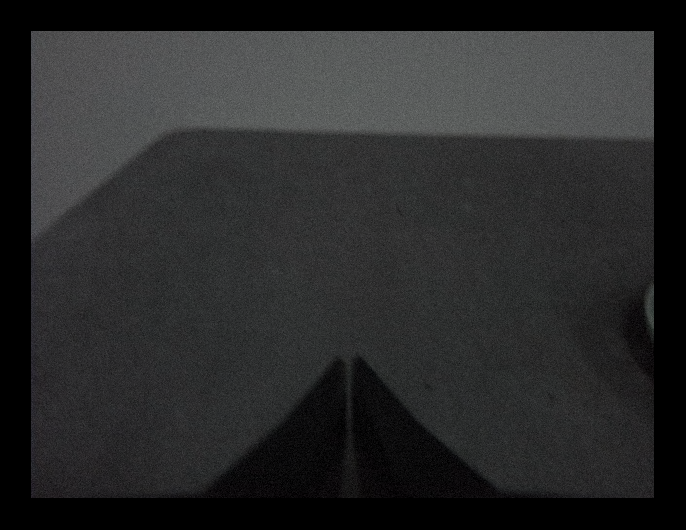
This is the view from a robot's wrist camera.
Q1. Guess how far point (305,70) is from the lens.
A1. about 25.3 in

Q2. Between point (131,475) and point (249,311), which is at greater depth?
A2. point (249,311)

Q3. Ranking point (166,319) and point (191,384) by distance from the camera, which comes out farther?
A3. point (166,319)

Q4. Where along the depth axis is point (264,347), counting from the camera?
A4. about 11.6 in

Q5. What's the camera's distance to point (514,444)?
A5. about 9.3 in

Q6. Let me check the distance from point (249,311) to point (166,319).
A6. about 2.3 in

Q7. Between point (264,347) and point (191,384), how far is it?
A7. about 2.0 in

